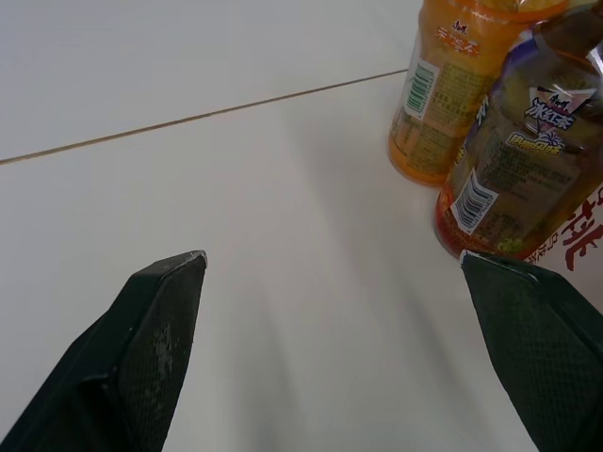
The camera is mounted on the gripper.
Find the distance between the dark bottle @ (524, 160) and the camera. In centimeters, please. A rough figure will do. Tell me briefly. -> I'd say 15 cm.
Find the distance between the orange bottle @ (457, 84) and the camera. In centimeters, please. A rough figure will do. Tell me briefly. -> I'd say 19 cm.
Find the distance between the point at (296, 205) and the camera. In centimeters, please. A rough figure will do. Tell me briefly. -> I'd say 24 cm.
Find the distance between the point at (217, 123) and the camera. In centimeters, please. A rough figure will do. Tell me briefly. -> I'd say 28 cm.
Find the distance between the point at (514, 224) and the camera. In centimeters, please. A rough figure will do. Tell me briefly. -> I'd say 18 cm.
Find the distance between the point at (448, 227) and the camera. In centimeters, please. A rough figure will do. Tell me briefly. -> I'd say 21 cm.
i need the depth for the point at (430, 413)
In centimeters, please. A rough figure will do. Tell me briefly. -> The depth is 17 cm.
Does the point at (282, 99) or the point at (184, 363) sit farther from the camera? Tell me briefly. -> The point at (282, 99) is further away.
